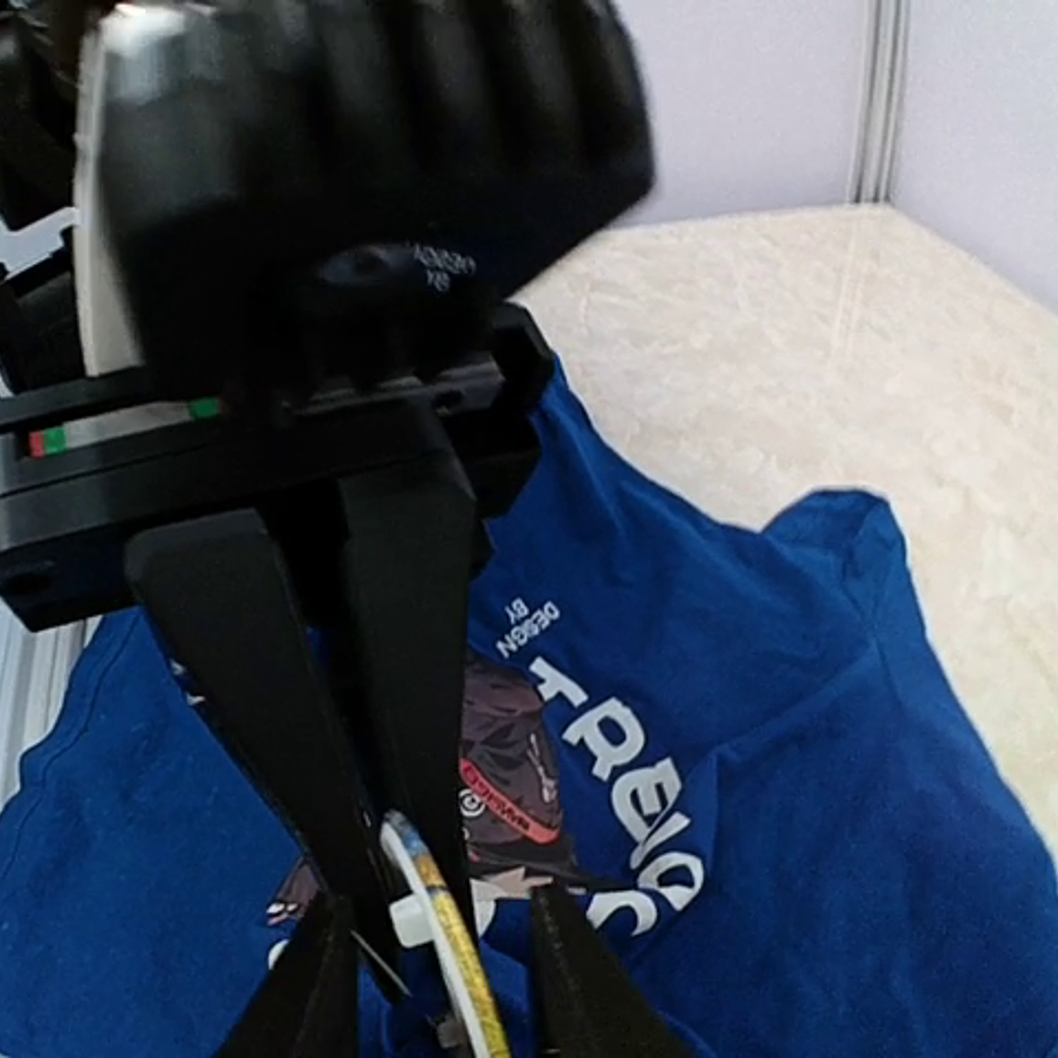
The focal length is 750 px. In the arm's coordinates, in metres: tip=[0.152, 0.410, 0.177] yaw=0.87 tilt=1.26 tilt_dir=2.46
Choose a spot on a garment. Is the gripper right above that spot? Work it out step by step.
Garment: at (787, 827)
Where the gripper would land: (433, 917)
Gap right in the image: about 0.121 m
Gap up in the image: about 0.068 m
Image right, in the arm's axes = (cos(yaw), sin(yaw)) = (cos(0.87), sin(0.87)) = (0.645, 0.764)
Image up, in the arm's axes = (-sin(yaw), cos(yaw)) = (-0.764, 0.645)
Move = gap right * image right + gap up * image up = 0.121 * (0.645, 0.764) + 0.068 * (-0.764, 0.645) = (0.026, 0.136) m
New position = tip + move = (0.152, 0.410) + (0.026, 0.136) = (0.178, 0.546) m
Length of the move = sqrt(0.026^2 + 0.136^2) = 0.138 m
Lined up (within 0.02 m)? 0.138 >= 0.02, so no
